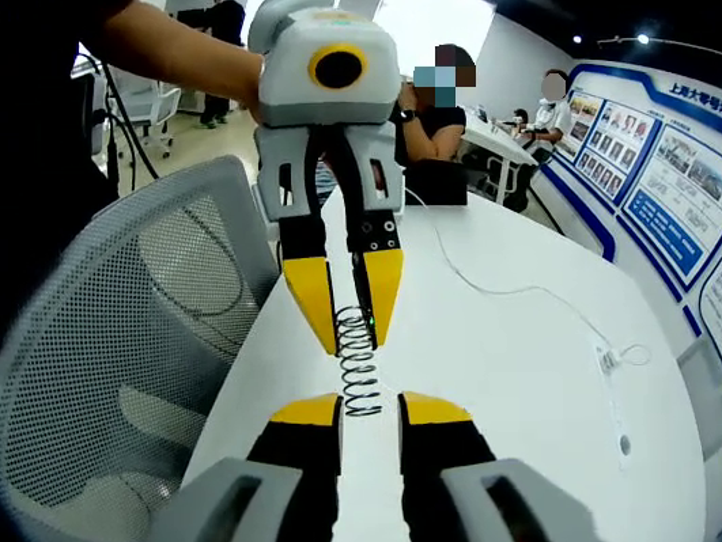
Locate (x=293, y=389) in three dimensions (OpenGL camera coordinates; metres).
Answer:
(-0.067, -0.115, -0.258)

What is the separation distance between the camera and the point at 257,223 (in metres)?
0.318

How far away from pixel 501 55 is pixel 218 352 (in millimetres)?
4842

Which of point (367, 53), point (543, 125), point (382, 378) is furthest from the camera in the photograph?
point (543, 125)

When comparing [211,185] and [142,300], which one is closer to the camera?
[142,300]

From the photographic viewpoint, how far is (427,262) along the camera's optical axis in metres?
0.460

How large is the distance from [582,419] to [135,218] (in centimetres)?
59.3

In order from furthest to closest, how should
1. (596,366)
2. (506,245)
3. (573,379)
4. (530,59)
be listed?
(530,59) → (506,245) → (596,366) → (573,379)

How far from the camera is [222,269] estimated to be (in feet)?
0.968

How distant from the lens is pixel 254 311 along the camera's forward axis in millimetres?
351

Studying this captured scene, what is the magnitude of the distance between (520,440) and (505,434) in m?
0.025

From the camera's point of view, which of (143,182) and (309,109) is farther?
(143,182)

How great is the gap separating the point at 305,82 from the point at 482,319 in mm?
384

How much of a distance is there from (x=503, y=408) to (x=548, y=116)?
257.5cm

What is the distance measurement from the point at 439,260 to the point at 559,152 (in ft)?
13.224

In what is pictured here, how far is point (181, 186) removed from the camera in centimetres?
22.3

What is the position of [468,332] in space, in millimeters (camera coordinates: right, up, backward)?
(147, -85, -371)

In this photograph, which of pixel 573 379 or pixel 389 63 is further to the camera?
pixel 573 379

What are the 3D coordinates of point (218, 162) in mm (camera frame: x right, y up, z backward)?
(-148, 110, -254)

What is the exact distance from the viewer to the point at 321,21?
94 millimetres

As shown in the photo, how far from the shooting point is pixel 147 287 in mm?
210

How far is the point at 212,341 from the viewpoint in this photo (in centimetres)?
29.1

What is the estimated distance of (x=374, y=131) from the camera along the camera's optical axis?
0.155 metres
